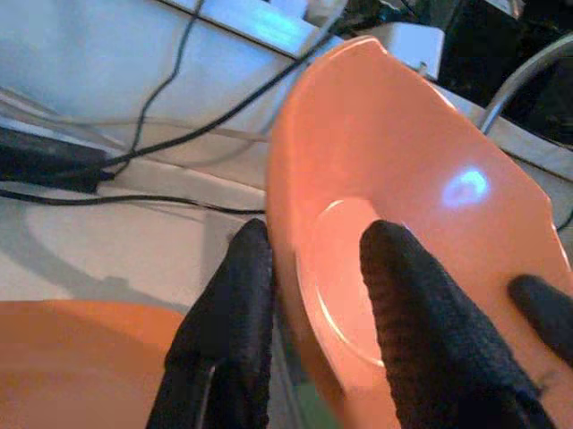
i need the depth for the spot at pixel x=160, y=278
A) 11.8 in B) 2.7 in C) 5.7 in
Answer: A
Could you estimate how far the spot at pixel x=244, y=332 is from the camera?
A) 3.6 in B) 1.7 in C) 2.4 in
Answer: C
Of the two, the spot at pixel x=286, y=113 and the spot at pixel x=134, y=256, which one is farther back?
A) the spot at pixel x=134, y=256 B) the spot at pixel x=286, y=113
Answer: A
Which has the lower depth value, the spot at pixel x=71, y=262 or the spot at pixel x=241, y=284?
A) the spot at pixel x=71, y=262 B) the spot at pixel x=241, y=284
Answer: B
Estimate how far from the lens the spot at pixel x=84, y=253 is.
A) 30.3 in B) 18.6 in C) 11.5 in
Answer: C
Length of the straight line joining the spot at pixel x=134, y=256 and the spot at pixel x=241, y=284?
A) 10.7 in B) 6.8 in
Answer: A
